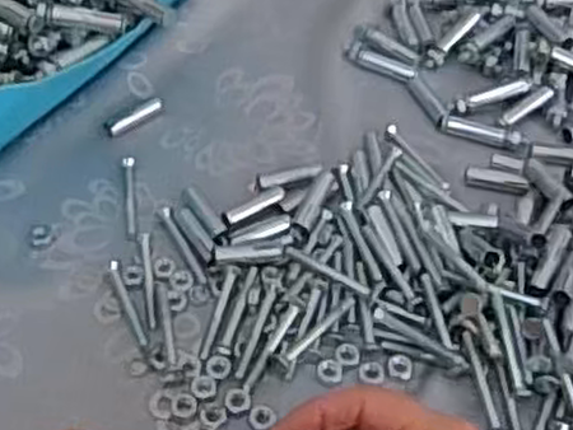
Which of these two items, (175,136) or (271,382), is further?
(175,136)

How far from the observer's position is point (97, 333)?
50.1cm

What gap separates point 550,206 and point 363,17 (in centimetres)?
21.3

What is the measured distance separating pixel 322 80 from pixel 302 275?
6.72 inches

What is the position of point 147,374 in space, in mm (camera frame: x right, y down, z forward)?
(-72, 82, 485)

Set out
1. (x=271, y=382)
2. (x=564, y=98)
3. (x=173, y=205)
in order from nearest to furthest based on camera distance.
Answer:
(x=271, y=382) → (x=173, y=205) → (x=564, y=98)

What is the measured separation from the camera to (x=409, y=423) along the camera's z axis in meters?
0.38

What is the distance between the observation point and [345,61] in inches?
25.26

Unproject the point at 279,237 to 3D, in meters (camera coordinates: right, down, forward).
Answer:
(-0.004, 0.013, 0.534)

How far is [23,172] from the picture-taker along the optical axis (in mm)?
567

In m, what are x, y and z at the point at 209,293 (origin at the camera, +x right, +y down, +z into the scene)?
(-0.042, 0.042, 0.511)

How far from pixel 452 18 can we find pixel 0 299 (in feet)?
1.20

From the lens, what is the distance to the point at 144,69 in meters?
0.63

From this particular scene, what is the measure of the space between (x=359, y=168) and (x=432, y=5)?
0.570ft

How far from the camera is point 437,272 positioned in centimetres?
51.4

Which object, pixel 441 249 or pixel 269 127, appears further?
pixel 269 127

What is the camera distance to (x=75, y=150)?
0.58 meters

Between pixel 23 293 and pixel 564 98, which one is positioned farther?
pixel 564 98

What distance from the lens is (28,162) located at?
0.57 meters

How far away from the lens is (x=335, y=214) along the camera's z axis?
54.5cm

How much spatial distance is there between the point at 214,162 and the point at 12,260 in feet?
0.45

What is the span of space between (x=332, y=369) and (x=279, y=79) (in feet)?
0.74

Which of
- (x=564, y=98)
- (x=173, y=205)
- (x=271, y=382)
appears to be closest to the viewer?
(x=271, y=382)
